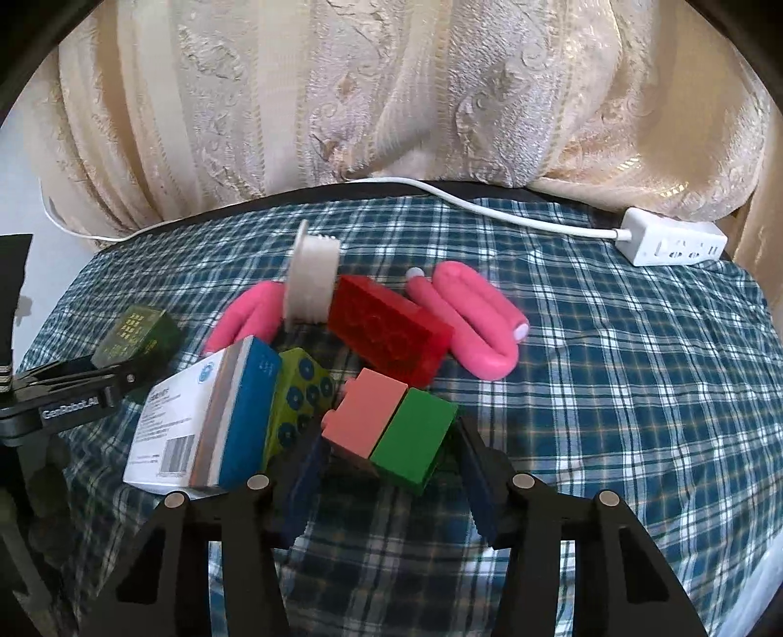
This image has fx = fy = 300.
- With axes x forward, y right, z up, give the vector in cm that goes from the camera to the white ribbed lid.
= (14.4, -4.0, 3.2)
